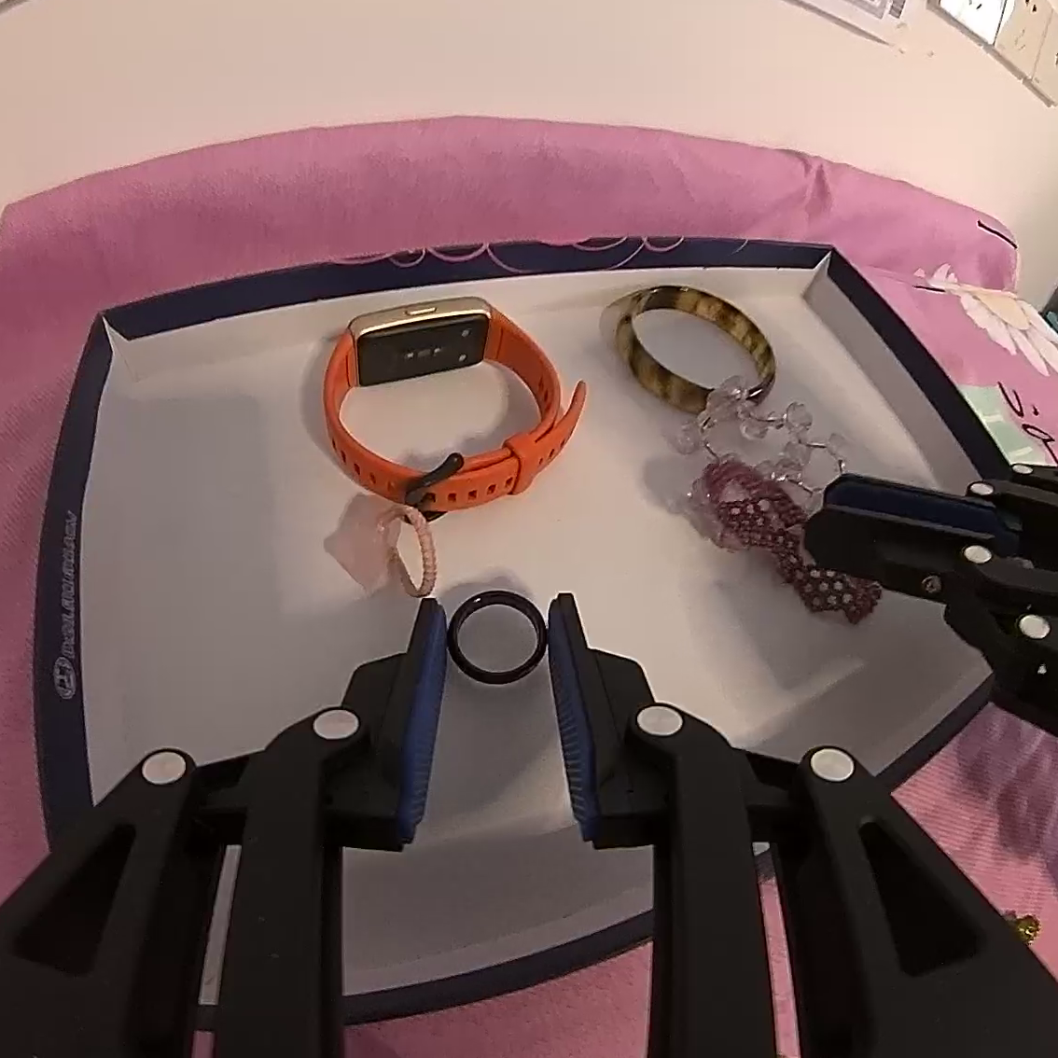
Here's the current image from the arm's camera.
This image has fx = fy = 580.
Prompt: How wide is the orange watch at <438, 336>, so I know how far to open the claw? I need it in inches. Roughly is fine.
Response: About 3 in.

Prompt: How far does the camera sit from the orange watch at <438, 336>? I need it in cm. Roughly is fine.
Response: About 16 cm.

